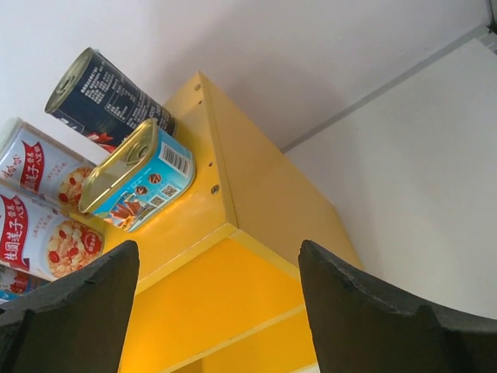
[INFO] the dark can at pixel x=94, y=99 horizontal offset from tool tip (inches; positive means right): -4.3
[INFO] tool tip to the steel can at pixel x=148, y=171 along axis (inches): 4.2
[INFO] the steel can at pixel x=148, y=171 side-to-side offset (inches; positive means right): -2.2
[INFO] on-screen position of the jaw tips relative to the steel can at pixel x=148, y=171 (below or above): below
